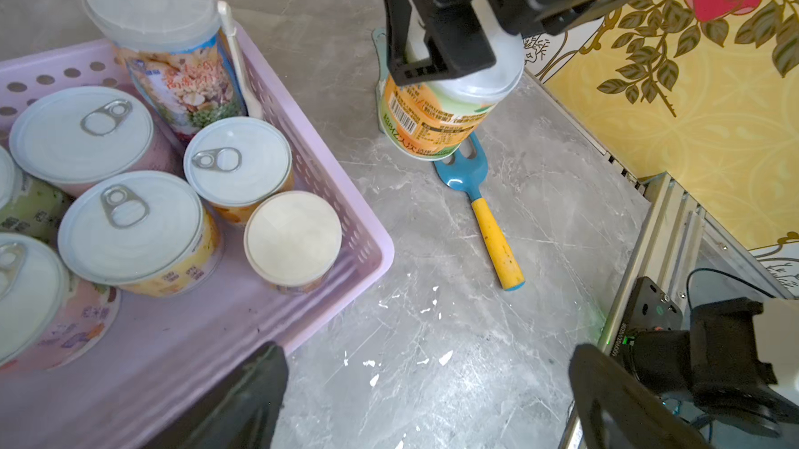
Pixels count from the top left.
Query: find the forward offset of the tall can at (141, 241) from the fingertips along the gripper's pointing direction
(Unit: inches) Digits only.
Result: 4.0
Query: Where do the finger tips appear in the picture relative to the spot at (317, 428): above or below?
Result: Above.
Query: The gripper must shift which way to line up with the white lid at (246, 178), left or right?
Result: left
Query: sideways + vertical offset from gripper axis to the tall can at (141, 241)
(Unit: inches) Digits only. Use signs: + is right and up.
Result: (-7.4, -1.2)
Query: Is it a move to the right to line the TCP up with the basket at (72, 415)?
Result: No.
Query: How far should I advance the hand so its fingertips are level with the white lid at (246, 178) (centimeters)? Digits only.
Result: 15.5
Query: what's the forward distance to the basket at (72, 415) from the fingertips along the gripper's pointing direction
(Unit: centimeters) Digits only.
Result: 5.5
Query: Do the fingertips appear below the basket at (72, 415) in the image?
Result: No.
